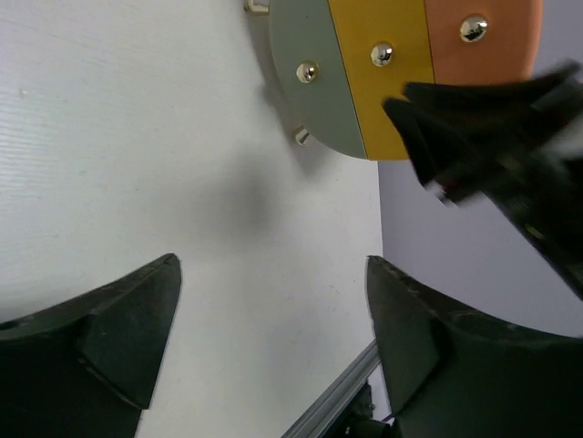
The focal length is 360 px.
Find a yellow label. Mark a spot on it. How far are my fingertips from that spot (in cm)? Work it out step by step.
Where the fingertips would meet: at (271, 262), depth ≈ 14.9 cm
Yellow label: at (365, 23), depth ≈ 31.4 cm
Ahead = object depth - fingertip depth = 31.4 - 14.9 = 16.5 cm
Right of the fingertips ≈ 7.7 cm
Down from the fingertips ≈ -19.3 cm
Straight-line distance = √(ahead² + right² + down²) = √(16.5² + 7.7² + (-19.3)²) = 26.5 cm
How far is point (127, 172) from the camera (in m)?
0.258
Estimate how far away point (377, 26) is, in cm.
31.2
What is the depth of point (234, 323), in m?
0.351
